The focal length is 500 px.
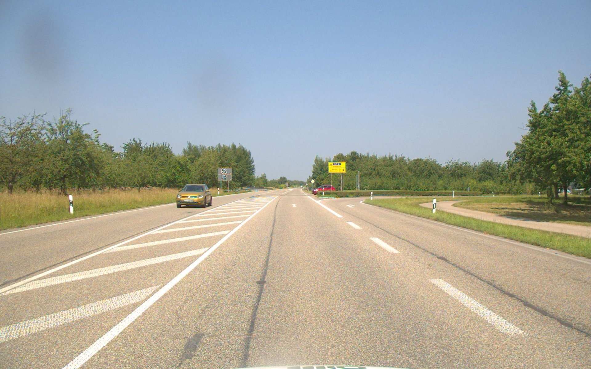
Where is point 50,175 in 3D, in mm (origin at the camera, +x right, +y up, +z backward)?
(-20386, 483, -40495)

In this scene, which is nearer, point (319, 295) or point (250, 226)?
point (319, 295)

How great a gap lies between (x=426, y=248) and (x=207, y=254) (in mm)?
5181

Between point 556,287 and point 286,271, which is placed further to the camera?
point 286,271

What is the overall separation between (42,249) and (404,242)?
8810 mm

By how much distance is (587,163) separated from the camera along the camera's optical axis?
2594cm

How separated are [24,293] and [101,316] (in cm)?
180

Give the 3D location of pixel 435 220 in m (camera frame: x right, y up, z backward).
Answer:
(5.82, -1.61, -21.47)

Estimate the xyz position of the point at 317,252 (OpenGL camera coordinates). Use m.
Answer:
(0.38, -1.51, -11.13)

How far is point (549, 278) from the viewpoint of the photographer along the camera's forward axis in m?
8.13

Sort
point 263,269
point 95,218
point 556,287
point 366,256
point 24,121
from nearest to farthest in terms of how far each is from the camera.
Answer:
point 556,287 → point 263,269 → point 366,256 → point 95,218 → point 24,121

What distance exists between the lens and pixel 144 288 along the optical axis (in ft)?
23.5

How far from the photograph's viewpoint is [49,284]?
24.0ft

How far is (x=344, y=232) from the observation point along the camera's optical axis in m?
15.5

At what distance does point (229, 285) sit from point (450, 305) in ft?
10.4

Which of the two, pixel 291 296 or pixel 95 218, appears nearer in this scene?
pixel 291 296

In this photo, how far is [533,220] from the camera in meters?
28.2

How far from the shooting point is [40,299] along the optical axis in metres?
6.41

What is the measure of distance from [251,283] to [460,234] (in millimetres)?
9588

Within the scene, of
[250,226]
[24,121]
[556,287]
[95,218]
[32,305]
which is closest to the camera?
[32,305]

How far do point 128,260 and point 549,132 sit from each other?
82.8 ft

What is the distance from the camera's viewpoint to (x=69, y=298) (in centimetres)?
653

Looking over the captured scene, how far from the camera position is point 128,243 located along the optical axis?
12.4 metres
